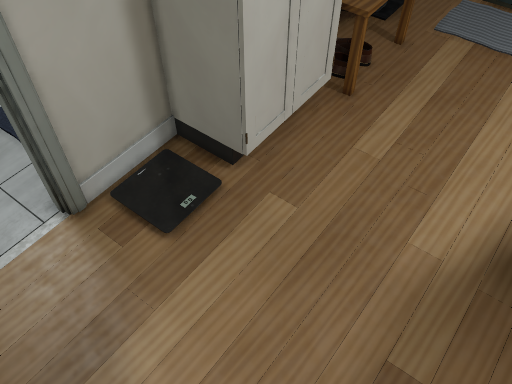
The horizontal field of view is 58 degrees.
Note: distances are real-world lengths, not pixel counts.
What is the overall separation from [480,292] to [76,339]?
1.231 m

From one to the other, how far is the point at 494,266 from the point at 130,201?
4.102 ft

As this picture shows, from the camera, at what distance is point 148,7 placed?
1477 mm

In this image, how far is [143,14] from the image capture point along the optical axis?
1.474m

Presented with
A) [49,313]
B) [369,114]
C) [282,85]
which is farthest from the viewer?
[369,114]

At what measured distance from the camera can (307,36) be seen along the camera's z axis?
1649 millimetres

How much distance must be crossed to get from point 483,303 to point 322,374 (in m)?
0.555

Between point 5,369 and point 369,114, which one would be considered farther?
point 369,114

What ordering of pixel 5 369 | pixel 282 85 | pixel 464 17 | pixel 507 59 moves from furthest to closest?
1. pixel 464 17
2. pixel 507 59
3. pixel 282 85
4. pixel 5 369

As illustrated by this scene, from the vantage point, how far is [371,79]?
2142 mm

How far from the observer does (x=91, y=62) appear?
4.582 ft

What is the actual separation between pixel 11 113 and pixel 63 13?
314 mm

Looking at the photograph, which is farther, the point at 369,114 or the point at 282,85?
the point at 369,114

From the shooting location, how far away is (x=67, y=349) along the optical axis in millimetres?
1313

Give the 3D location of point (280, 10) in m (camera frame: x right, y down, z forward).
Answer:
(0.076, -0.564, 1.422)

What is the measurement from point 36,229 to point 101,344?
20.32 inches

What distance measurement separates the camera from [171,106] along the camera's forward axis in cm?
179.3

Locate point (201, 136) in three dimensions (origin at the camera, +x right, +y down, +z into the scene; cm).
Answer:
(-21.4, -21.8, 179.4)

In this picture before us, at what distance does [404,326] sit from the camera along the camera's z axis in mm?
1355

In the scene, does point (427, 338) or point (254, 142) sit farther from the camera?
point (254, 142)

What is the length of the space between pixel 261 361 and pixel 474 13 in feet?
7.376

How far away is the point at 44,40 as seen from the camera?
1238mm

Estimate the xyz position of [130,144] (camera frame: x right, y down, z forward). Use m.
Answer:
(-0.470, -0.178, 1.714)
